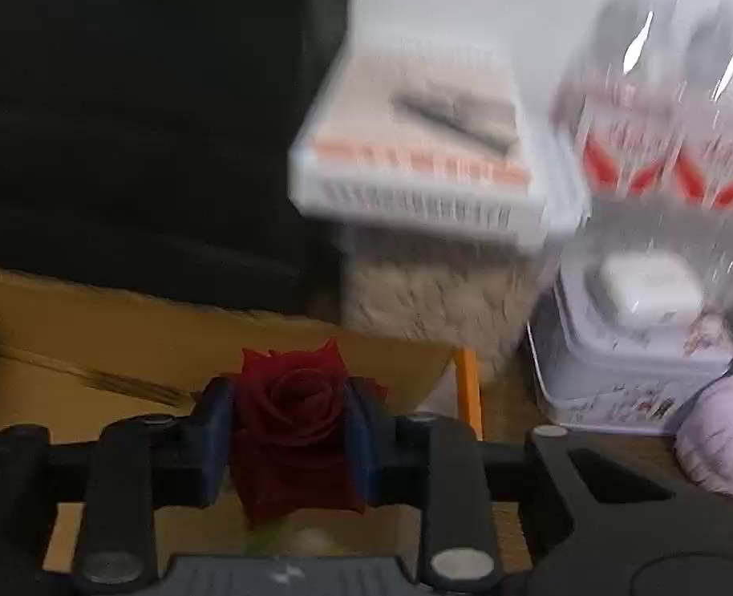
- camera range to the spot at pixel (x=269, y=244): 26.9 centimetres
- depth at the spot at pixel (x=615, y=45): 28.5 centimetres
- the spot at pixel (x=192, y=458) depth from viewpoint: 9.0 centimetres
